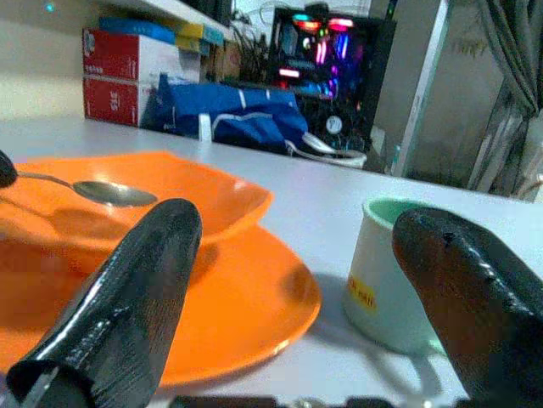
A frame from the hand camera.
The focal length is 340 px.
Operator: Of the two, the surface at (140,62) and the surface at (310,37), which is closest to the camera?
(a) the surface at (310,37)
(b) the surface at (140,62)
Robot: b
Operator: distance camera the surface at (212,303)
(a) 22 cm
(b) 6 cm
(c) 11 cm
Robot: a
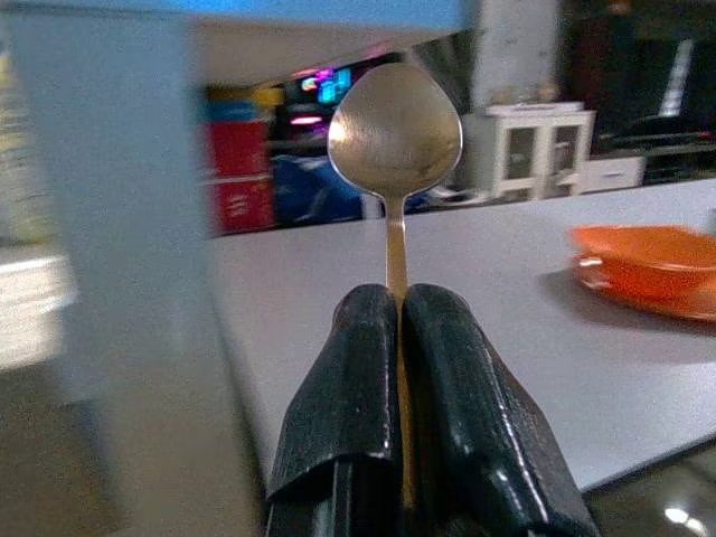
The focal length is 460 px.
Operator: Of the two, the surface at (219,496) and the surface at (82,323), which is closest to the camera?
(a) the surface at (82,323)
(b) the surface at (219,496)
Robot: a
Operator: distance camera the surface at (121,72)
(a) 15 cm
(b) 24 cm
Robot: b
